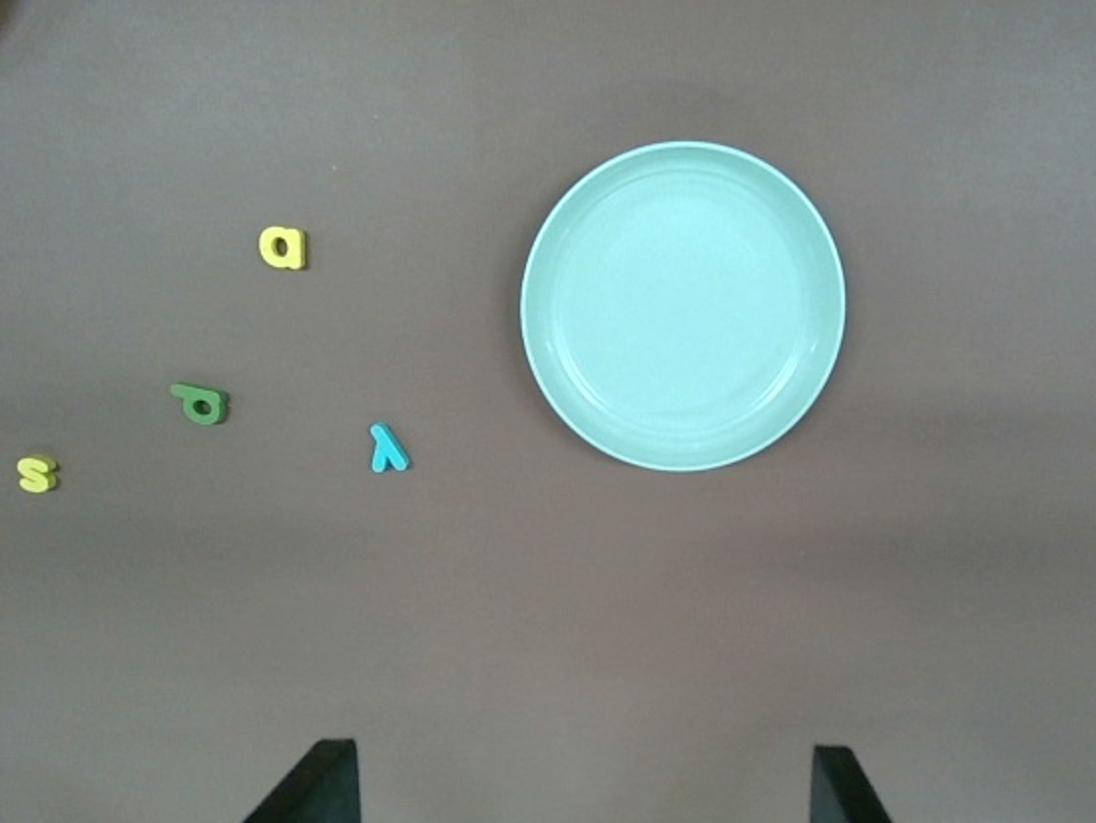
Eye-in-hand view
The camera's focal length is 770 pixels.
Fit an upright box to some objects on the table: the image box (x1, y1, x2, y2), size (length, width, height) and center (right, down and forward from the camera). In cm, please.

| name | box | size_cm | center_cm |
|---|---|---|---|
| turquoise plate | [522, 141, 845, 470] | [19.4, 19.4, 2.2] | [8.5, -6.2, 48.7] |

